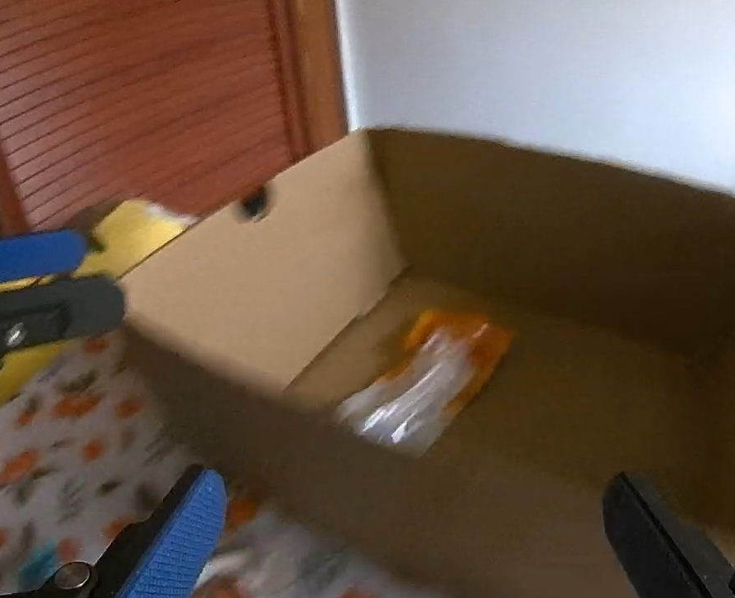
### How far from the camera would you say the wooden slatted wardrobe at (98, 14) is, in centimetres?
The estimated depth of the wooden slatted wardrobe at (98, 14) from the camera is 65.9 cm.

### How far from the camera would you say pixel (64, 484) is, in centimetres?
The estimated depth of pixel (64, 484) from the camera is 27.9 cm.

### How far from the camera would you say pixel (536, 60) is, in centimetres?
The estimated depth of pixel (536, 60) from the camera is 167.6 cm.

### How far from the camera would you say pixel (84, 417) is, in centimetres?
The estimated depth of pixel (84, 417) from the camera is 32.8 cm.

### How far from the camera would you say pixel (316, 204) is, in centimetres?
The estimated depth of pixel (316, 204) from the camera is 33.3 cm.

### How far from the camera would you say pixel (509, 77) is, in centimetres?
The estimated depth of pixel (509, 77) from the camera is 177.6 cm.

